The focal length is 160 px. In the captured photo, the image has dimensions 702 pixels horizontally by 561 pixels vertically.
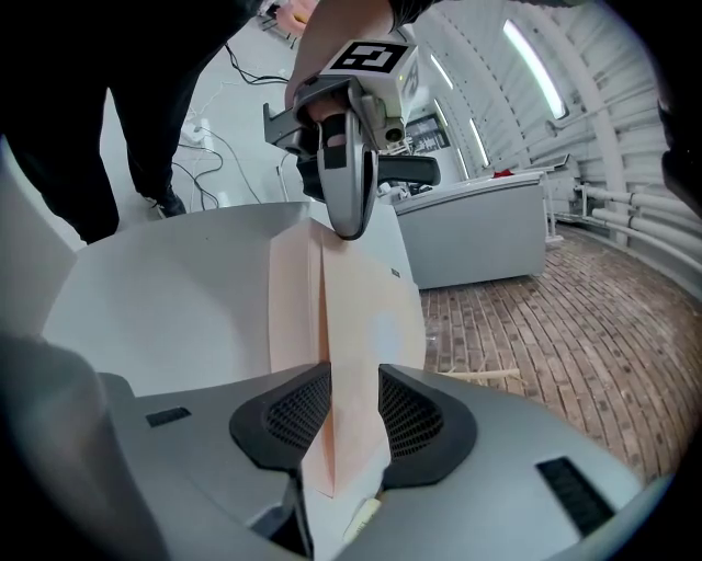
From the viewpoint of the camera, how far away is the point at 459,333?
2.153ft

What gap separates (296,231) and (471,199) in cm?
91.9

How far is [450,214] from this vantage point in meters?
0.762

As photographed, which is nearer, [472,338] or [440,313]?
[472,338]

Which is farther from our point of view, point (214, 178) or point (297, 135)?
point (214, 178)

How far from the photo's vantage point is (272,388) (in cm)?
6.5

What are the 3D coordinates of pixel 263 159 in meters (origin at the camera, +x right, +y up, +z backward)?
(-0.849, 1.169, -1.285)

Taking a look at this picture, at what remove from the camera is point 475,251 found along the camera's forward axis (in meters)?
0.784

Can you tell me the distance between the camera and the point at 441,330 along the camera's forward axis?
0.720m

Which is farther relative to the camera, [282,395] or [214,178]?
[214,178]

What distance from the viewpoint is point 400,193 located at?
11.129 ft

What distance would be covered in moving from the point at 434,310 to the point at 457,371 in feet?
1.385

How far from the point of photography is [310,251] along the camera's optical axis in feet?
0.442

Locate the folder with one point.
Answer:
(372, 319)

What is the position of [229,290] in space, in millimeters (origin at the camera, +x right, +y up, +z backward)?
(-113, -10, -134)

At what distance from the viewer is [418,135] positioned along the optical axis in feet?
12.881

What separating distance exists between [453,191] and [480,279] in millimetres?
533

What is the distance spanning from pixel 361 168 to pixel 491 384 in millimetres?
679
